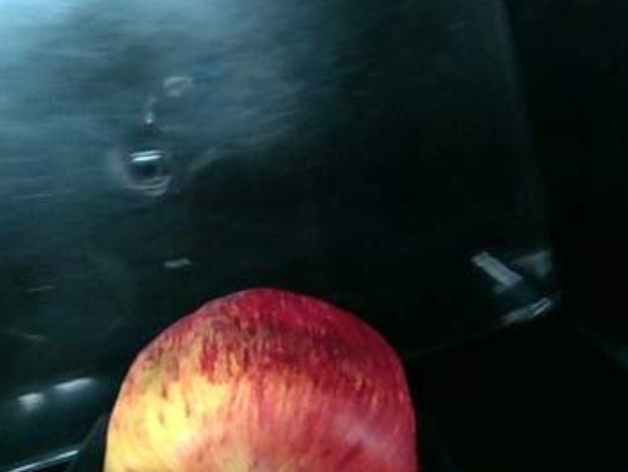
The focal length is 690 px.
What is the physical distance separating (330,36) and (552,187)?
0.357ft

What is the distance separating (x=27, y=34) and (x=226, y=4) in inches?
2.90

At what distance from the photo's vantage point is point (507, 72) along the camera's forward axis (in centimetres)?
27.4

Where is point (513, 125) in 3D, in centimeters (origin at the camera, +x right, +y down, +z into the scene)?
(8.2, -4.5, 28.0)

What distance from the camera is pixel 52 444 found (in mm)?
289

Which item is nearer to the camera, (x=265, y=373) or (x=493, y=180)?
(x=265, y=373)

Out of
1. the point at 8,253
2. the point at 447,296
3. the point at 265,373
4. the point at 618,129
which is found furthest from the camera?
the point at 447,296

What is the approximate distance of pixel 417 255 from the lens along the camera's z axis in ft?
0.948

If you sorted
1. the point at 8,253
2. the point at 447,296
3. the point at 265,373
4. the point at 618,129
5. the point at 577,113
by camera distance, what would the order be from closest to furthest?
the point at 265,373 → the point at 618,129 → the point at 577,113 → the point at 8,253 → the point at 447,296

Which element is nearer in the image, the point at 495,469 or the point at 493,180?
the point at 495,469

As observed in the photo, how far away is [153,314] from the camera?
282mm

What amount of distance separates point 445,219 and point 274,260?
0.238ft

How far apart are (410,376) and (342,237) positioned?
0.064m

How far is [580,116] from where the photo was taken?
0.799 feet

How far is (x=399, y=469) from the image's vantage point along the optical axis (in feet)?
0.437

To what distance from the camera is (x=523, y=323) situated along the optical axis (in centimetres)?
30.0

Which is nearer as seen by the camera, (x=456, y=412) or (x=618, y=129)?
(x=618, y=129)

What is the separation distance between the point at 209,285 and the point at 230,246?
1.9 cm

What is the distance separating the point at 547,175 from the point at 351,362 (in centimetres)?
17.3

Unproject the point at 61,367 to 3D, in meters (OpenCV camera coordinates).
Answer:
(-0.102, 0.053, 0.282)

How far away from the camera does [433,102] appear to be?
0.897 ft

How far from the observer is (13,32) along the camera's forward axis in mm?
246

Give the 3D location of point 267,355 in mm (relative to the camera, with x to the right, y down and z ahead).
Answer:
(-9, 23, 136)
